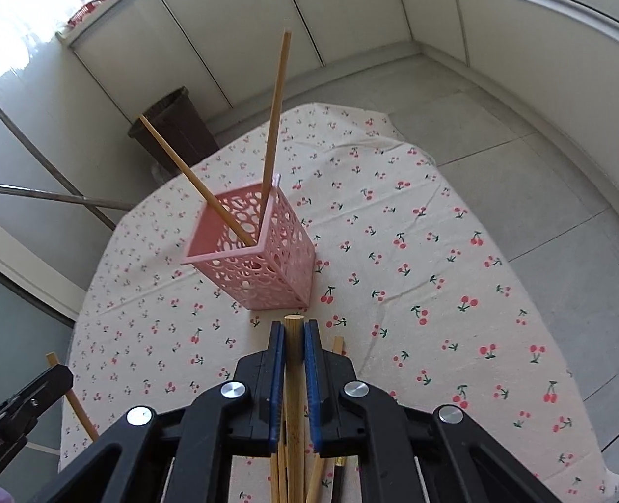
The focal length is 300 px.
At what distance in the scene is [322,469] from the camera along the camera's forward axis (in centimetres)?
18.8

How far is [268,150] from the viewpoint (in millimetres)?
202

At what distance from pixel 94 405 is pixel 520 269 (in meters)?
0.724

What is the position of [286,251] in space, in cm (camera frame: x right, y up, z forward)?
(-1.8, 0.0, 24.5)

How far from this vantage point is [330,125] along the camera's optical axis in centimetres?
42.2

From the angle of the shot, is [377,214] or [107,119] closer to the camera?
[377,214]

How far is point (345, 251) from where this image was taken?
0.300 meters

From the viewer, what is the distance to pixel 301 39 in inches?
36.80

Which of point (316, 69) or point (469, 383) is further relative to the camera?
point (316, 69)

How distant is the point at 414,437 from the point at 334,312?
20.3cm

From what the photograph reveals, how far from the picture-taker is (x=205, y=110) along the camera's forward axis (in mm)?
1080

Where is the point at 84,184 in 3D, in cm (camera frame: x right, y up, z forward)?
(-66.6, 20.4, 70.4)

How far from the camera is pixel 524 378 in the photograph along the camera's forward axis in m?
0.171

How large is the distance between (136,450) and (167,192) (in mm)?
531

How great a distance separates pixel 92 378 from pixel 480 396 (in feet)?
1.548

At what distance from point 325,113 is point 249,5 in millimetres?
763

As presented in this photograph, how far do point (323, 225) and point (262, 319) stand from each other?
0.389 ft

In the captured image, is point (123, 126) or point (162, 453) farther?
point (123, 126)

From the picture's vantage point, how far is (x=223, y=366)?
0.273 meters

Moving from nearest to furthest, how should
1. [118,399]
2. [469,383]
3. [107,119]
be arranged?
[469,383] → [118,399] → [107,119]

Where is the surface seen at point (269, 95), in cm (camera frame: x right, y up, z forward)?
(-15.6, 62.9, 109.8)

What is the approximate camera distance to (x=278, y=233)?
0.232 metres

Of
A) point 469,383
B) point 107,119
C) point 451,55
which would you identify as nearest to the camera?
point 469,383
